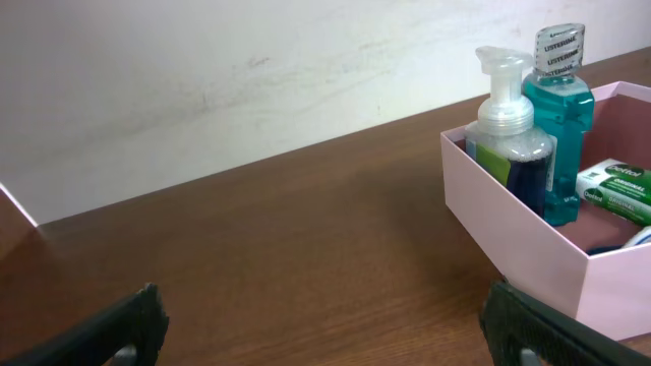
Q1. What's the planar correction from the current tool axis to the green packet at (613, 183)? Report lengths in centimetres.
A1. Right by 26.6 centimetres; down by 6.1 centimetres

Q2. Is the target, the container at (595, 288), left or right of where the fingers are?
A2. Right

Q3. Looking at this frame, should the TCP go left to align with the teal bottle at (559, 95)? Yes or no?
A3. No

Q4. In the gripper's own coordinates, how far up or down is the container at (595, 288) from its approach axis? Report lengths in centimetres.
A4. Down by 6.2 centimetres

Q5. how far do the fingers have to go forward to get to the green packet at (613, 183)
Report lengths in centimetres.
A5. 20.2 centimetres

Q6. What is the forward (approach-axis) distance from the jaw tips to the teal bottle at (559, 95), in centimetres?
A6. 18.8 centimetres

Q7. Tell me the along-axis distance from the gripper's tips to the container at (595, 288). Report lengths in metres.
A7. 0.070 metres

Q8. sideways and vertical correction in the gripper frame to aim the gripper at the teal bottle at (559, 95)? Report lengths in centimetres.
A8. Right by 18.1 centimetres; up by 2.2 centimetres

